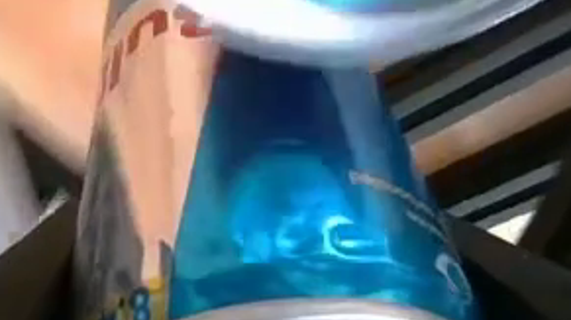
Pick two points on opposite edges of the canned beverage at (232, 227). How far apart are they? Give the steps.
Real size ≈ 4.5 cm
Opposite edges: (81, 213), (452, 249)
Size in the image = √((452 - 81)² + (249 - 213)²) = 373 px
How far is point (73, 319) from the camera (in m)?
0.074
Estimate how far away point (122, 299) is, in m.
0.067
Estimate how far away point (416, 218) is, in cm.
7.2
